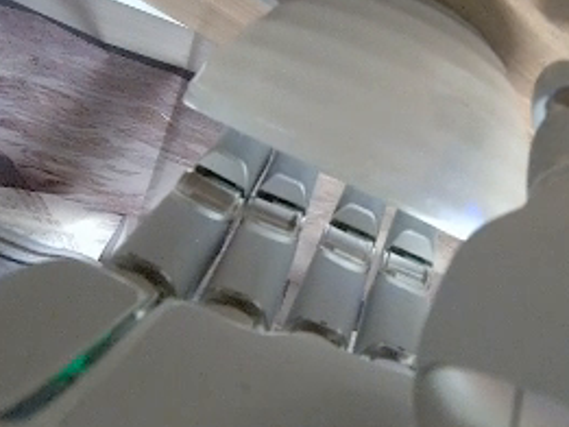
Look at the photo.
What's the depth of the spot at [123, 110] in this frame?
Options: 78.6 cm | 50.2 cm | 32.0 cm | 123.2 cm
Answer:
50.2 cm
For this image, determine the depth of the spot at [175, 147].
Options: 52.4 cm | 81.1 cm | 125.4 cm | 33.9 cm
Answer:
52.4 cm
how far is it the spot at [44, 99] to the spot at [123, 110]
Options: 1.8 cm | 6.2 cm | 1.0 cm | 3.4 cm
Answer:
6.2 cm
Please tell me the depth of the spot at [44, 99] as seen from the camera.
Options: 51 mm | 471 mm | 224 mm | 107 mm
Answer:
471 mm
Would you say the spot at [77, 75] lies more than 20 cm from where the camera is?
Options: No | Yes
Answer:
Yes
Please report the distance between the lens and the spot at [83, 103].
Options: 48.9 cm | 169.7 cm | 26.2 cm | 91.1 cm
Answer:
48.9 cm
